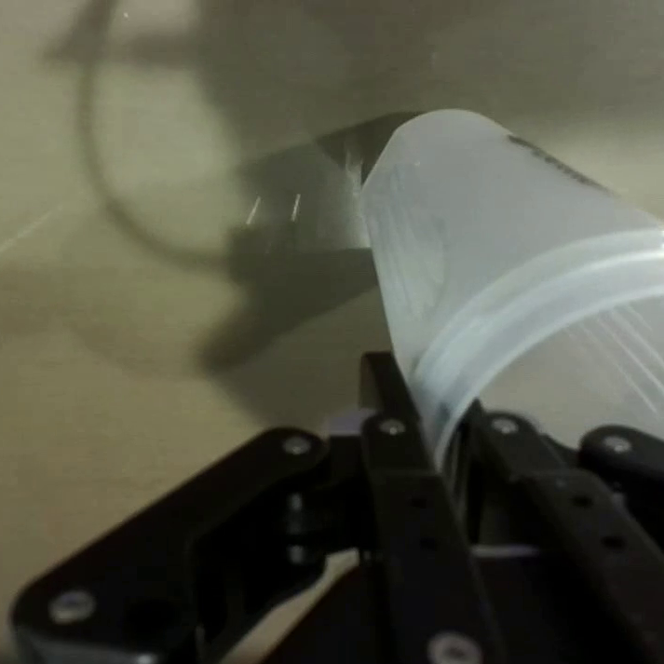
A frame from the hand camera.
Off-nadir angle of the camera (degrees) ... 26
